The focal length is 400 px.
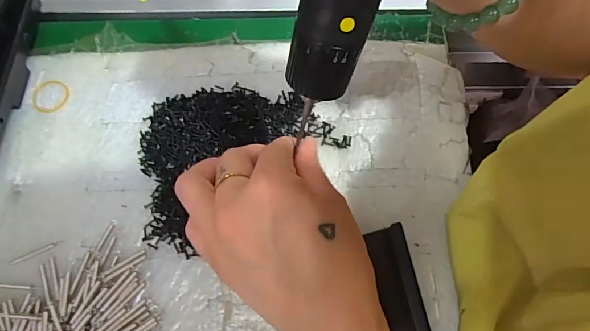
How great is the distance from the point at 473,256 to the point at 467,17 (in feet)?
0.46

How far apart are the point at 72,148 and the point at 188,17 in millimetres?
155

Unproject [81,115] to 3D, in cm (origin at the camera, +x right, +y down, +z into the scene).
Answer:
(-17.2, -4.0, 31.9)

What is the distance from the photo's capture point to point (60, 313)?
10.13 inches

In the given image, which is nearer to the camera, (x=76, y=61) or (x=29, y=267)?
(x=29, y=267)

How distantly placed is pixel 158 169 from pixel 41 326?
0.12m

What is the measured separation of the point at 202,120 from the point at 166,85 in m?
0.06

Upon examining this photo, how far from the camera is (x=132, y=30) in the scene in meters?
0.36

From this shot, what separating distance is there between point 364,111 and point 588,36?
5.94 inches

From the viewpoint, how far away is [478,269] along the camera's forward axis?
0.800 feet

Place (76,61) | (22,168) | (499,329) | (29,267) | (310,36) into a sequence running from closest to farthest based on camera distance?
1. (310,36)
2. (499,329)
3. (29,267)
4. (22,168)
5. (76,61)

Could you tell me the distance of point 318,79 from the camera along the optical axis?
7.64 inches

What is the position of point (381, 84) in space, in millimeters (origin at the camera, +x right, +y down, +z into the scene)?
(71, -66, 322)

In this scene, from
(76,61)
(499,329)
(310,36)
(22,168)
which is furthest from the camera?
(76,61)

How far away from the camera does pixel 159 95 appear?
32.3 cm

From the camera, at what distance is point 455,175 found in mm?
293

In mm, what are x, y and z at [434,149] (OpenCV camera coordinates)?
(106, -12, 299)

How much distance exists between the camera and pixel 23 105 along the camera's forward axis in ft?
1.06

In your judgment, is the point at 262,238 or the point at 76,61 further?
the point at 76,61

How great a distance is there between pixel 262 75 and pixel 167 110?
82 millimetres

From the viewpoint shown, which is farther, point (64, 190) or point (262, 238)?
point (64, 190)

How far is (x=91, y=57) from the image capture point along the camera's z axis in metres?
0.34

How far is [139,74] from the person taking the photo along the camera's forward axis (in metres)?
0.33
